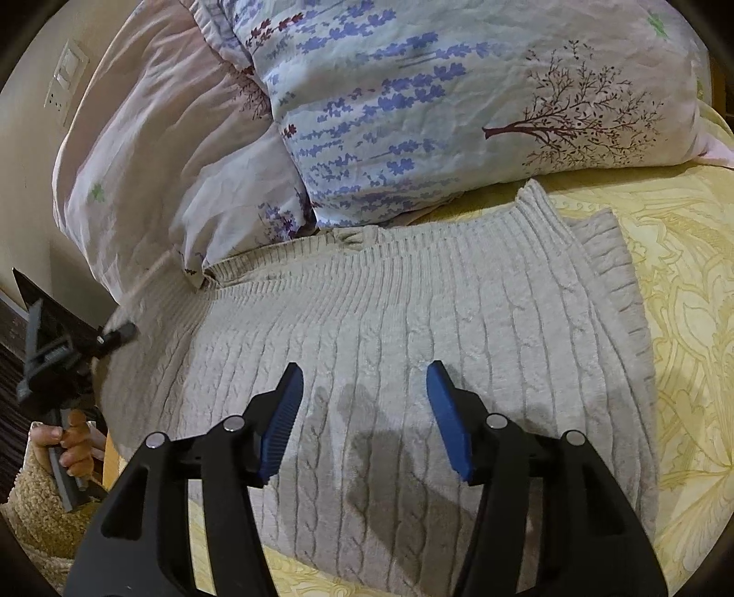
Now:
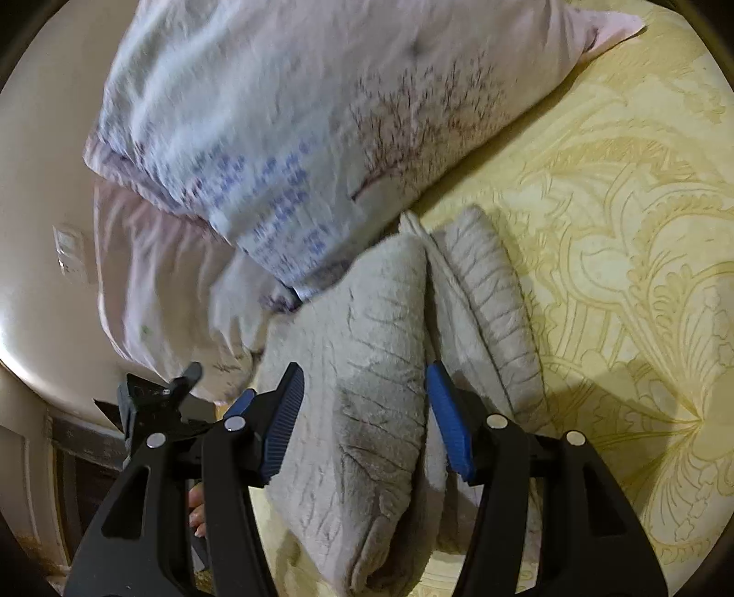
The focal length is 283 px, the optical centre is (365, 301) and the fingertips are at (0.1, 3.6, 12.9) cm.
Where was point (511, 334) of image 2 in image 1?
[646, 352]
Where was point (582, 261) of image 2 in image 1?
[684, 310]
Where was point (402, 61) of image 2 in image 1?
[615, 58]
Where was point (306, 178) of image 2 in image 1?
[459, 77]
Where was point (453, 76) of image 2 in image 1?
[637, 100]
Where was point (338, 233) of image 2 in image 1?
[440, 161]
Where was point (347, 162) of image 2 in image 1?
[513, 94]
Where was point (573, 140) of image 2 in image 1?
[684, 212]
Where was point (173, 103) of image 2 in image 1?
out of view
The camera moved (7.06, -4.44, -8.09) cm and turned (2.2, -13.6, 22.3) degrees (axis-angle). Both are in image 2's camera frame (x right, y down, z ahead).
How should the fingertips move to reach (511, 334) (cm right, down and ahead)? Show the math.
Same point in image 1: (646, 352)
Lens distortion: too large to triangulate
Depth by eye ≈ 12.6 cm
Right of the camera ≈ 7.2 cm
Down from the camera ≈ 1.6 cm
From the fingertips = (right, down, depth) − fingertips = (7.2, 1.6, 12.6) − (0.1, 3.6, 12.9) = (7.1, -2.0, -0.3) cm
Between the fingers? no
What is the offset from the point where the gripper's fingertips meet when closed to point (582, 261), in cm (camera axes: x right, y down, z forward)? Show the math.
Same point in image 1: (684, 310)
Lens distortion: too large to triangulate
Depth by eye ≈ 11.7 cm
Right of the camera ≈ 11.6 cm
Down from the camera ≈ -2.2 cm
From the fingertips = (right, down, depth) − fingertips = (11.6, -2.2, 11.7) − (0.1, 3.6, 12.9) = (11.5, -5.8, -1.2) cm
Between the fingers? no
